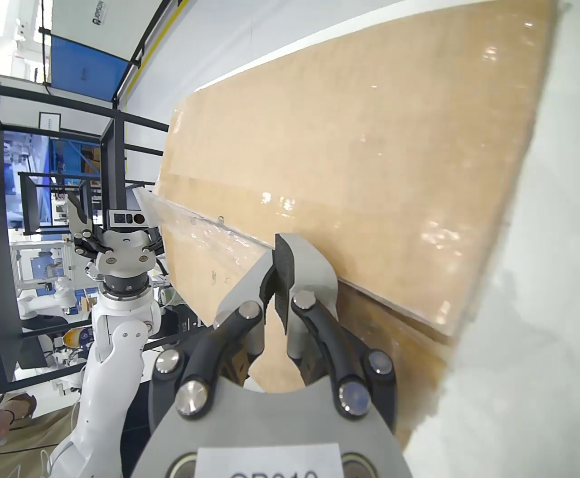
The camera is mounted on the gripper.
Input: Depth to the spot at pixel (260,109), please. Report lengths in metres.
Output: 0.169m
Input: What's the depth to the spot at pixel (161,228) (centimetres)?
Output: 30.8cm
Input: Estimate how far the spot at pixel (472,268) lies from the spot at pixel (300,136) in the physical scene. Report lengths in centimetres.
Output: 11.9cm
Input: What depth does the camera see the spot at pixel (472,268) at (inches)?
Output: 3.4in
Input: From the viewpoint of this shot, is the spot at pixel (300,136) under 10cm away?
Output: no
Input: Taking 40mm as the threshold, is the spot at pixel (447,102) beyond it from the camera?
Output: yes
